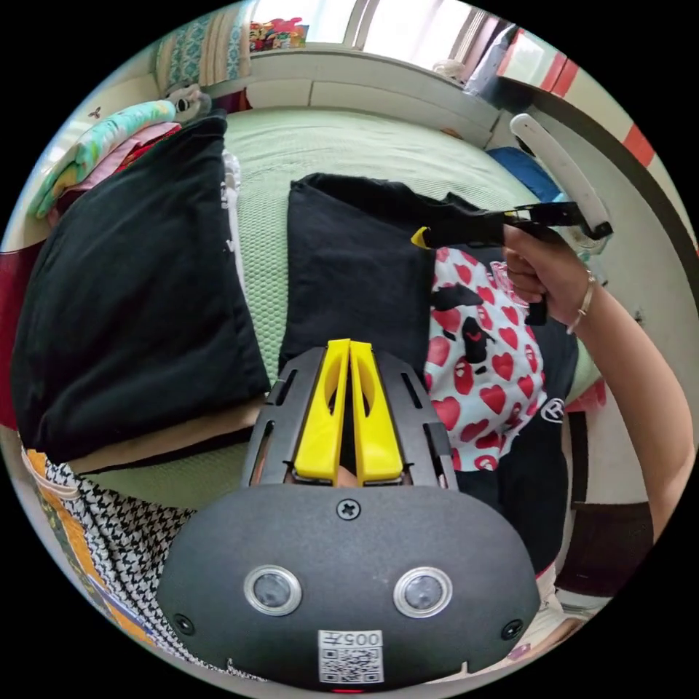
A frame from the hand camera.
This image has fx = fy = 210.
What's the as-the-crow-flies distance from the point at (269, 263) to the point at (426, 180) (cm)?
The distance is about 42.0 cm.
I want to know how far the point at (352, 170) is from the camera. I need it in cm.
Depth: 31.9 cm.
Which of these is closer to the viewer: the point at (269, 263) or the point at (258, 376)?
I'd say the point at (258, 376).
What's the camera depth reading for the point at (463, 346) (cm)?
I'd estimate 23.2 cm.
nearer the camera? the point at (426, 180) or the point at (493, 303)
The point at (493, 303) is closer.
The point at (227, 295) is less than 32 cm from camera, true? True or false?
true
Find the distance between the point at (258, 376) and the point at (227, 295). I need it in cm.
Looks like 7.3 cm.
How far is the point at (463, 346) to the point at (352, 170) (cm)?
It's about 40.3 cm.
